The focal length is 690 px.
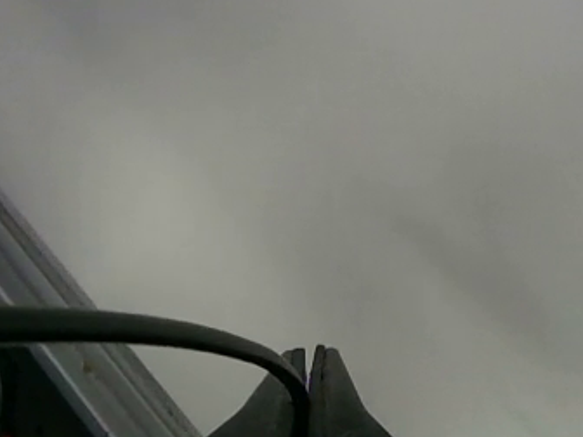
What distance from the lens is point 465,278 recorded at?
225mm

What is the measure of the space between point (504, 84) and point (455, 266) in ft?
0.202

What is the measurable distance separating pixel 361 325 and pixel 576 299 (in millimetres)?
76

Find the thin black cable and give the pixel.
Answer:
(37, 321)

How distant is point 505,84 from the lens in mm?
223

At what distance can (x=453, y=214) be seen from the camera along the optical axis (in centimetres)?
22.9

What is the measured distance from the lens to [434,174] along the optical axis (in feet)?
0.769

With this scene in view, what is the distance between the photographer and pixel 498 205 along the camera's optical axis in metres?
0.221

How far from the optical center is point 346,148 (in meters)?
0.254

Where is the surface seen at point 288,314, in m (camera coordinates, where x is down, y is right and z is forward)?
(0.037, -0.001, 0.263)

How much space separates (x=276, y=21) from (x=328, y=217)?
8.1cm

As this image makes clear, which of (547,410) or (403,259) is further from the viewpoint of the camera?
(403,259)

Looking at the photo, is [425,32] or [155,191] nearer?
[425,32]

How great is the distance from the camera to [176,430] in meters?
0.290

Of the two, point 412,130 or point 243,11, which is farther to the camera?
point 243,11

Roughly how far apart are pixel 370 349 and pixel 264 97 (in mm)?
107

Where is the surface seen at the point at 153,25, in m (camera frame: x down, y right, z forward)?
(-0.084, -0.060, 0.312)

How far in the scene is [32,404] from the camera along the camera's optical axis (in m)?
0.333
